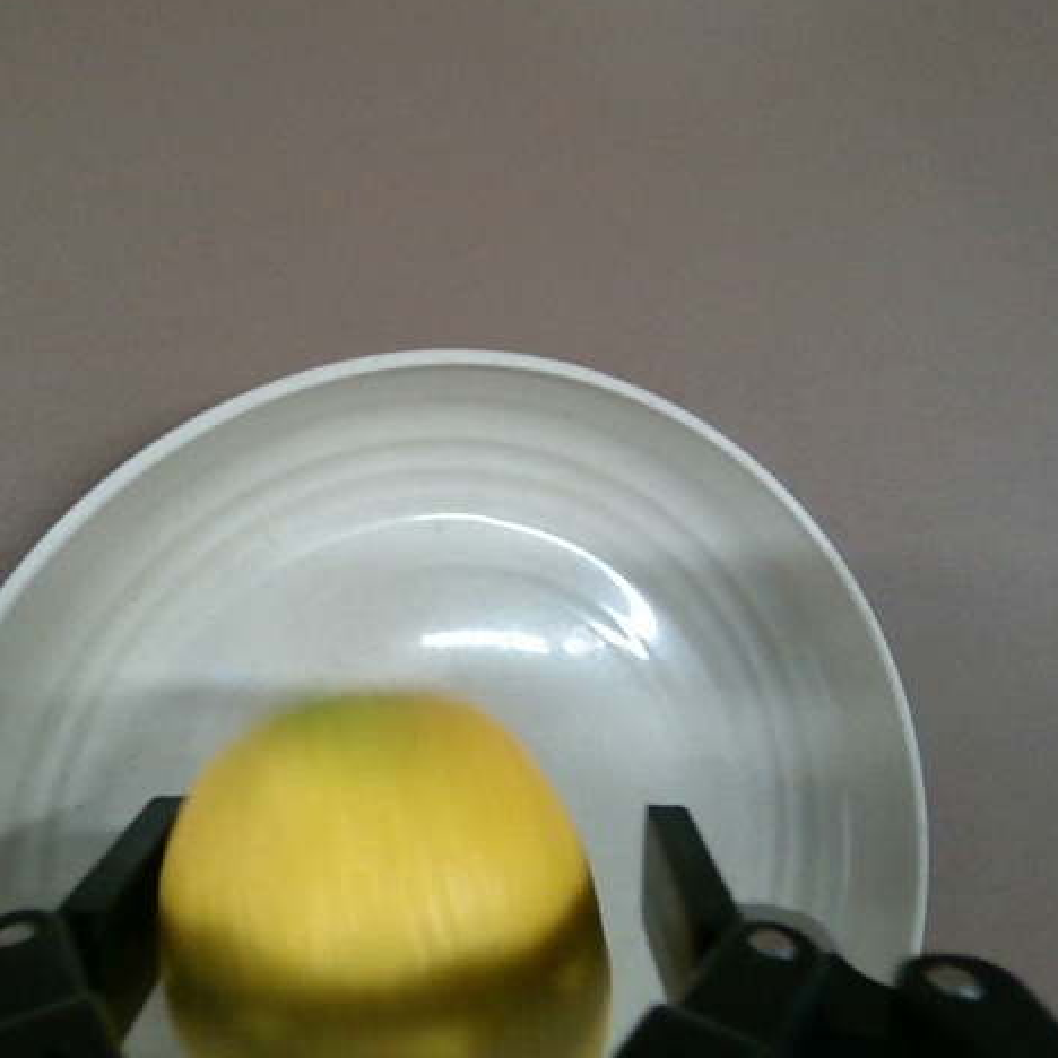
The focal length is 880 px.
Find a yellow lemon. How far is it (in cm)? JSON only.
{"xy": [378, 880], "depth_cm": 11.9}
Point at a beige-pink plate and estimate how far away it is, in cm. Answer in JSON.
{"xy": [423, 493], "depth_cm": 17.6}
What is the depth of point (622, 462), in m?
0.18
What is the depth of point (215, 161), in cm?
17.9
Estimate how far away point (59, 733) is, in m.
0.15
